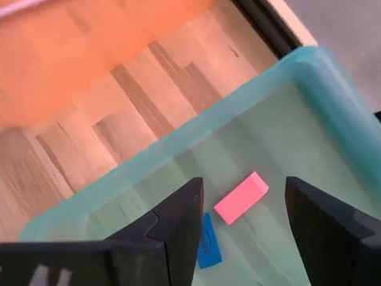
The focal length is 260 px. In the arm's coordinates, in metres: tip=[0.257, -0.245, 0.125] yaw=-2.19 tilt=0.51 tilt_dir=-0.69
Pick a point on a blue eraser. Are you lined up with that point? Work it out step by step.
Blue eraser: pixel (208, 241)
Going straight down, the gripper lands at: (229, 184)
Error right in the image ≈ -0.019 m
Error up in the image ≈ -0.049 m
Image right, in the arm's axes = (cos(yaw), sin(yaw)) = (cos(-2.19), sin(-2.19)) = (-0.580, -0.814)
Image up, in the arm's axes = (-sin(yaw), cos(yaw)) = (0.814, -0.580)
Move = error right * image right + error up * image up = -0.019 * (-0.580, -0.814) + (-0.049) * (0.814, -0.580) = (-0.029, 0.044) m
New position = tip + move = (0.257, -0.245) + (-0.029, 0.044) = (0.228, -0.201) m
Distance to move = sqrt((-0.029)^2 + 0.044^2) = 0.053 m
Lined up (within 0.02 m)? 0.053 >= 0.02, so no
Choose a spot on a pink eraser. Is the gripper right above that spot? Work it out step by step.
Pink eraser: pixel (240, 197)
Going straight down, the gripper lands at: (229, 184)
Error right in the image ≈ 0.010 m
Error up in the image ≈ -0.012 m
Image right, in the arm's axes = (cos(yaw), sin(yaw)) = (cos(-2.19), sin(-2.19)) = (-0.580, -0.814)
Image up, in the arm's axes = (-sin(yaw), cos(yaw)) = (0.814, -0.580)
Move = error right * image right + error up * image up = 0.010 * (-0.580, -0.814) + (-0.012) * (0.814, -0.580) = (-0.016, -0.001) m
New position = tip + move = (0.257, -0.245) + (-0.016, -0.001) = (0.241, -0.246) m
Distance to move = sqrt((-0.016)^2 + (-0.001)^2) = 0.016 m
Lined up (within 0.02 m)? 0.016 < 0.02, so yes
